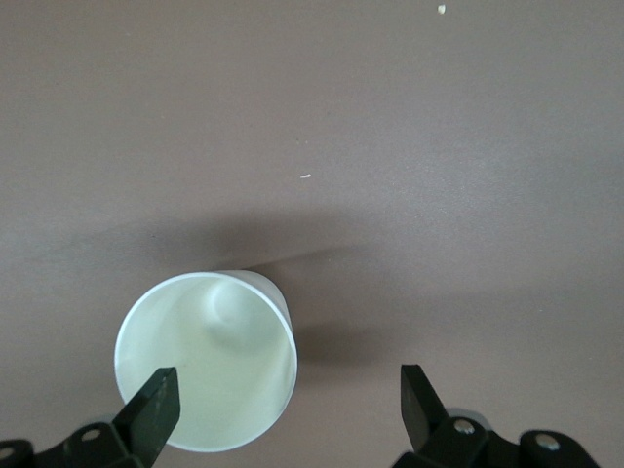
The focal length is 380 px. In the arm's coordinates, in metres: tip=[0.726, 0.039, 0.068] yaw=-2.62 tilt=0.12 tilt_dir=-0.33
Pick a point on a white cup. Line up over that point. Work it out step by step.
White cup: pixel (217, 326)
Where the gripper would land: (289, 372)
Gap right in the image ~ -0.054 m
Gap up in the image ~ 0.003 m
Image right, in the arm's axes = (cos(yaw), sin(yaw)) = (cos(-2.62), sin(-2.62)) = (-0.867, -0.498)
Image up, in the arm's axes = (-sin(yaw), cos(yaw)) = (0.498, -0.867)
Move = gap right * image right + gap up * image up = -0.054 * (-0.867, -0.498) + 0.003 * (0.498, -0.867) = (0.048, 0.024) m
New position = tip + move = (0.726, 0.039) + (0.048, 0.024) = (0.774, 0.063) m
Length of the move = sqrt(0.048**2 + 0.024**2) = 0.054 m
Lined up before the move (within 0.02 m)? 0.054 >= 0.02, so no
